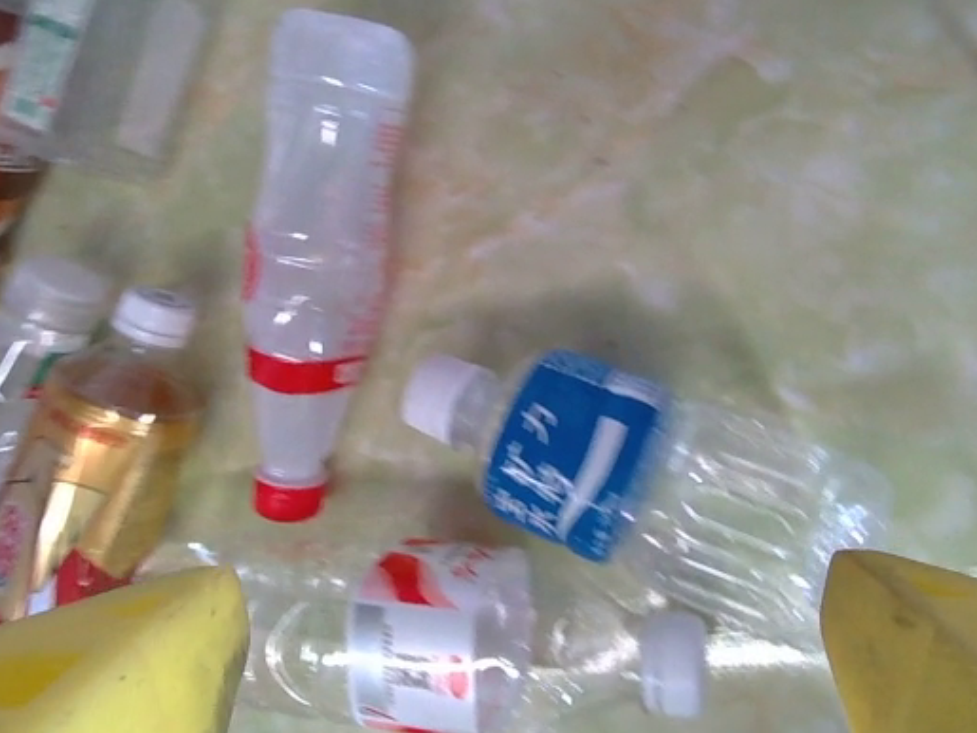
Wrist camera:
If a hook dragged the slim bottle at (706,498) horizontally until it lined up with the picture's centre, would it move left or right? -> Left
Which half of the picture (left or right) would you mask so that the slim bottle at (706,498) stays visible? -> Left
